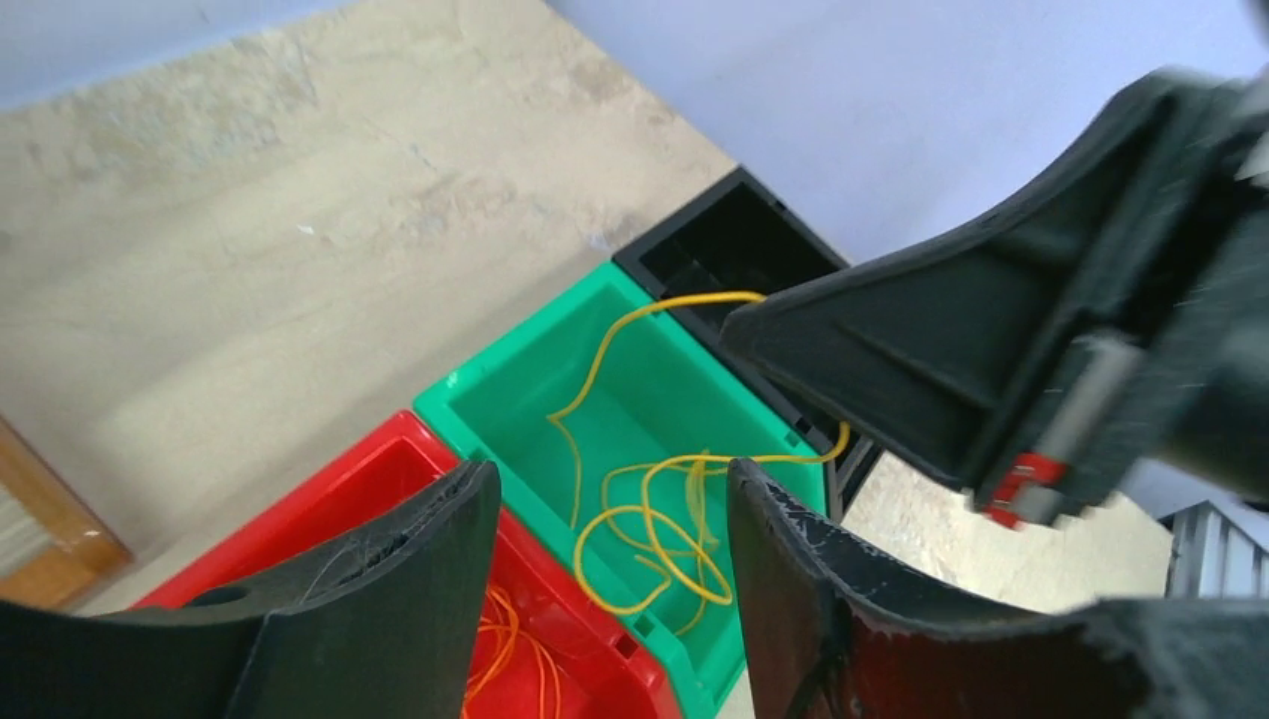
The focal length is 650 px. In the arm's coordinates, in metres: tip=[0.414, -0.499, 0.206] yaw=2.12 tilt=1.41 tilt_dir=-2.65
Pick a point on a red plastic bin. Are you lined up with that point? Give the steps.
Red plastic bin: pixel (614, 685)
Spot straight below the gripper: (528, 591)
Gap right in the image ≈ 0.039 m
Gap up in the image ≈ -0.028 m
Image right, in the arm's axes = (cos(yaw), sin(yaw)) = (cos(2.12), sin(2.12)) = (-0.522, 0.853)
Image up, in the arm's axes = (-sin(yaw), cos(yaw)) = (-0.853, -0.522)
Move = gap right × image right + gap up × image up = 0.039 × (-0.522, 0.853) + (-0.028) × (-0.853, -0.522) = (0.004, 0.048) m
Target = tip + move = (0.414, -0.499) + (0.004, 0.048) = (0.418, -0.451) m
Length of the move = √(0.004² + 0.048²) = 0.048 m
Lined up (within 0.02 m)? 0.048 ≥ 0.02, so no
